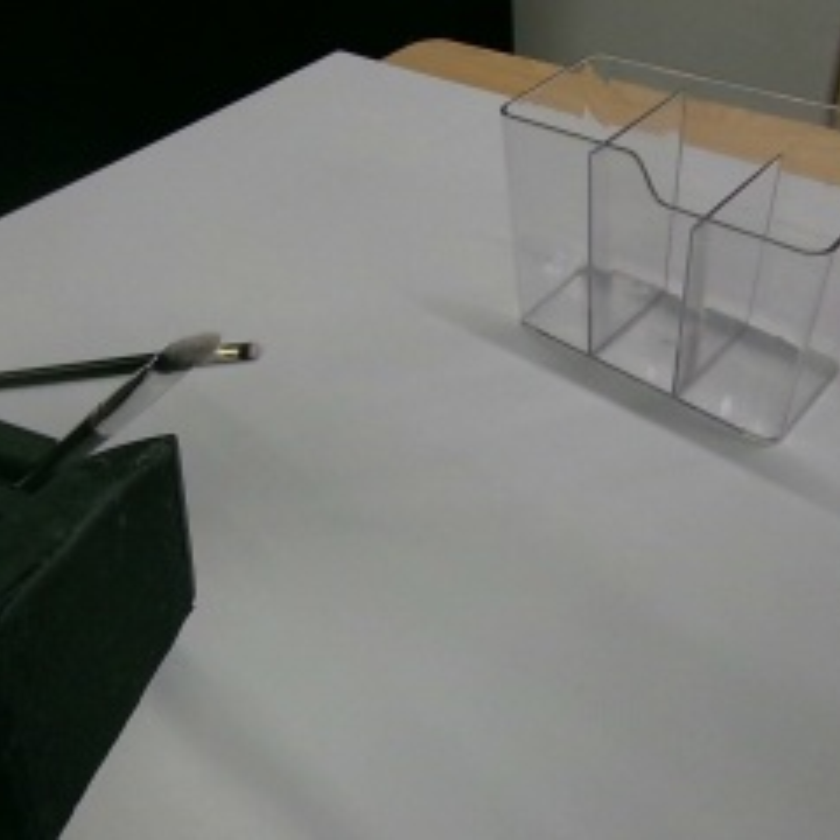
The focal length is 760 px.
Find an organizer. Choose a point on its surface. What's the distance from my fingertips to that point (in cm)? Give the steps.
Where the fingertips would meet: pixel (516, 478), depth ≈ 11.2 cm
Organizer: pixel (701, 187), depth ≈ 30.2 cm
Ahead = object depth − fingertip depth = 30.2 − 11.2 = 19.0 cm
Right of the fingertips ≈ 8.9 cm
Down from the fingertips ≈ -10.2 cm
Straight-line distance = √(ahead² + right² + down²) = √(19.0² + 8.9² + (-10.2)²) = 23.3 cm
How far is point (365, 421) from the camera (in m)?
0.318
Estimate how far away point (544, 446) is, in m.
0.296
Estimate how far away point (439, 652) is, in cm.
24.2
